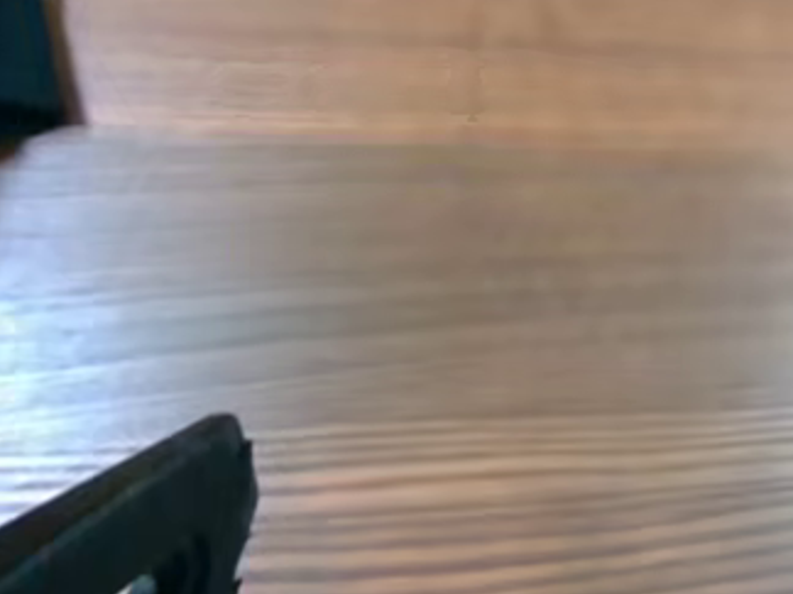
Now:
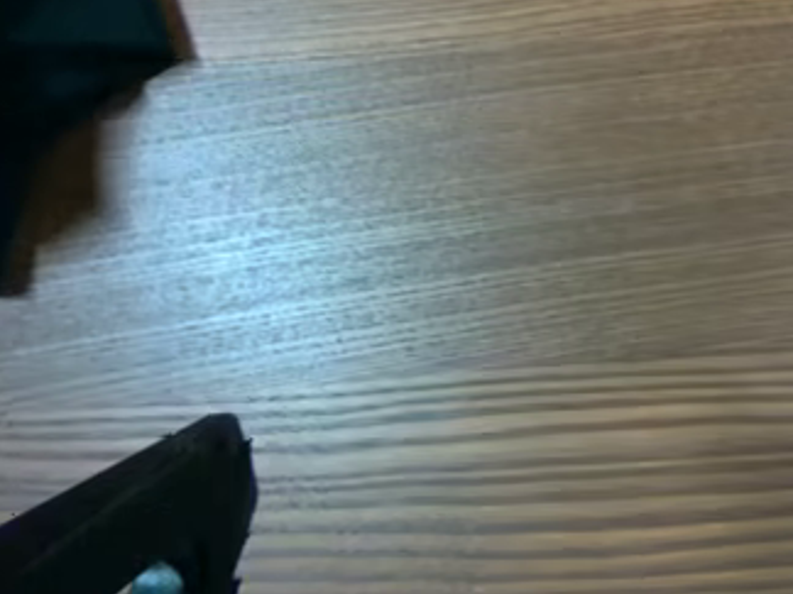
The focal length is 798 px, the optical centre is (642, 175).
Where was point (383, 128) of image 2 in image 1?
[268, 203]
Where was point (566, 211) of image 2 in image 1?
[432, 287]
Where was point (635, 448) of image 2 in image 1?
[479, 497]
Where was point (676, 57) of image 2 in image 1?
[534, 167]
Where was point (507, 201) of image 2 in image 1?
[379, 275]
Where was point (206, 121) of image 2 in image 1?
[88, 181]
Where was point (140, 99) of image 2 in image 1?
[17, 155]
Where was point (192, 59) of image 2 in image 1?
[80, 124]
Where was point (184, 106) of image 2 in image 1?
[66, 166]
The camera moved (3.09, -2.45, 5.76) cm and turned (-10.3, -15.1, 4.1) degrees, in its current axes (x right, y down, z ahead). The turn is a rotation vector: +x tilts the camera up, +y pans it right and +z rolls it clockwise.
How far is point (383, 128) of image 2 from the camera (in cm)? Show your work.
In image 1: (268, 203)
Lens distortion: small
With the camera's turn undone = (268, 203) rotated by (10.3, 15.1, -4.1) degrees = (497, 79)
Parallax in x = 497 - 383 = 114 px
Pixels from centre = 497 - 642 = -145 px
Depth = (focal length · move right - pixels from centre · move ahead) / parallax = (798 · 3.09 - (-145) · 5.76) / 114 = (2465.82 - (-835.2)) / 114 = 3301.02 / 114 = 29.0 cm
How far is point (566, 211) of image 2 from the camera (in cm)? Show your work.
In image 1: (432, 287)
Lens distortion: small
With the camera's turn undone = (432, 287) rotated by (10.3, 15.1, -4.1) degrees = (651, 148)
Parallax in x = 651 - 566 = 85 px
Pixels from centre = 651 - 642 = 9 px
Depth = (focal length · move right - pixels from centre · move ahead) / parallax = (798 · 3.09 - 9 · 5.76) / 85 = (2465.82 - 51.84) / 85 = 2413.98 / 85 = 28.4 cm
